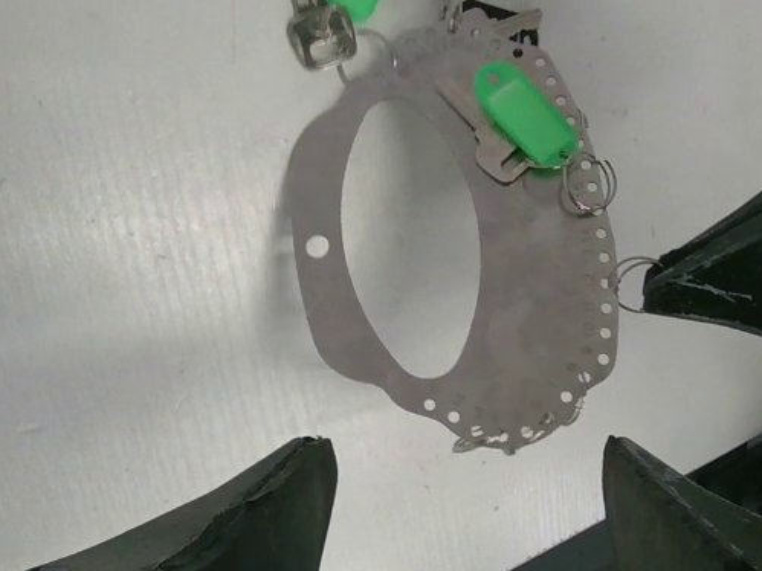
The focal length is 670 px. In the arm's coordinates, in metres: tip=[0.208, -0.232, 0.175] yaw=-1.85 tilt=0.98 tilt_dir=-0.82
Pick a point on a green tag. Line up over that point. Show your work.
Green tag: at (536, 127)
Where the gripper would land: (245, 391)
Offset right in the image: about 0.080 m
Offset up in the image: about 0.099 m
Image right, in the arm's axes = (cos(yaw), sin(yaw)) = (cos(-1.85), sin(-1.85)) = (-0.276, -0.961)
Image up, in the arm's axes = (-sin(yaw), cos(yaw)) = (0.961, -0.276)
Move = offset right * image right + offset up * image up = 0.080 * (-0.276, -0.961) + 0.099 * (0.961, -0.276) = (0.073, -0.104) m
New position = tip + move = (0.208, -0.232) + (0.073, -0.104) = (0.281, -0.336) m
Length of the move = sqrt(0.073^2 + (-0.104)^2) = 0.127 m
Lined up before the move (within 0.02 m)? 0.127 >= 0.02, so no
